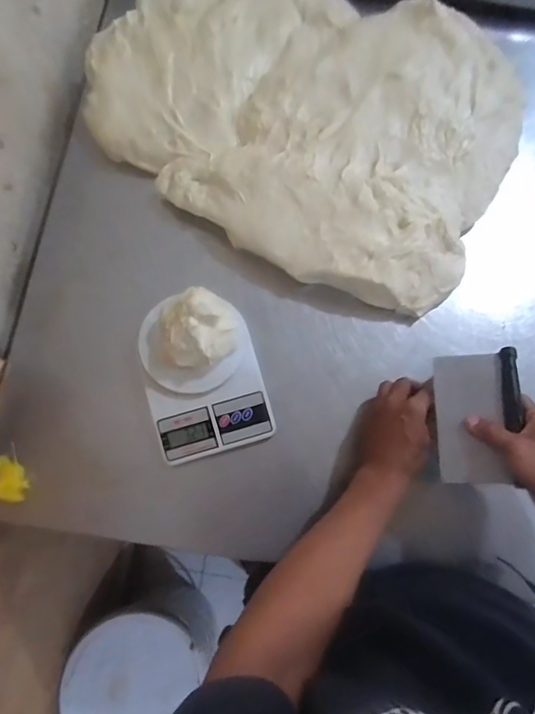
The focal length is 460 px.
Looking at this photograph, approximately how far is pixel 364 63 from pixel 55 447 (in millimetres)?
676

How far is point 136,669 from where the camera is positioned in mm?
980

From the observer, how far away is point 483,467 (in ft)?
1.647

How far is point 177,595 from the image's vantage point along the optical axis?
4.320 feet

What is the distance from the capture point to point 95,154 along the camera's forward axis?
2.446ft

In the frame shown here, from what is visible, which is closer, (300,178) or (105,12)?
(300,178)

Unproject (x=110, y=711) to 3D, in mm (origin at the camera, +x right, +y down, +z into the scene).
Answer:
(-332, 749, 950)

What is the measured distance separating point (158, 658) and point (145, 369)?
75.3cm

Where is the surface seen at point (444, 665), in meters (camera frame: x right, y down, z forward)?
(0.124, 0.216, 0.305)

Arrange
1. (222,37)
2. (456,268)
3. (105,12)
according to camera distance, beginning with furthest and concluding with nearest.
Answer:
(105,12) > (222,37) > (456,268)

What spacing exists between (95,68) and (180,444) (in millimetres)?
556

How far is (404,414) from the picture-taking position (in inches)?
20.65

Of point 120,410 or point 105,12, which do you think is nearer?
point 120,410

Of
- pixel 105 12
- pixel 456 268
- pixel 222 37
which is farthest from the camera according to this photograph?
pixel 105 12

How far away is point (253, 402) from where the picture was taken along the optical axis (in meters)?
0.602

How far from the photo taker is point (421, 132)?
64.4cm

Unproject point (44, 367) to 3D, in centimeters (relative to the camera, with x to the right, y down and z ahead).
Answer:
(-31.0, 1.6, 66.2)

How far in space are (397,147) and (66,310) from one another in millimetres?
515

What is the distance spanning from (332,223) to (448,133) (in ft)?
0.701

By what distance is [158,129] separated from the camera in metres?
0.682

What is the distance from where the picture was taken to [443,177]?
643 mm

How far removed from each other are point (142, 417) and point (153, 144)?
388 mm

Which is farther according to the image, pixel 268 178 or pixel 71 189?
pixel 71 189
